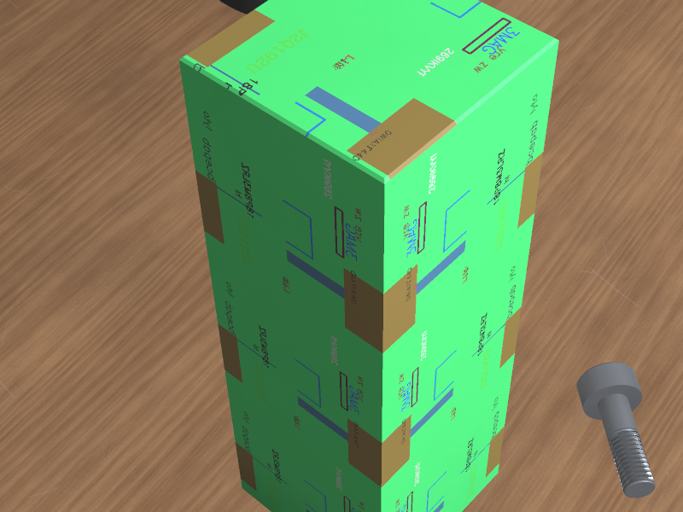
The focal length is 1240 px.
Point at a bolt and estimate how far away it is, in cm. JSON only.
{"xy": [615, 409], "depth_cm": 46.5}
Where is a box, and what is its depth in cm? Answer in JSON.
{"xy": [369, 241], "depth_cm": 30.0}
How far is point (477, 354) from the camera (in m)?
0.38
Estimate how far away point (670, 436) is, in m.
0.48
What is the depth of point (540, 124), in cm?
33.2
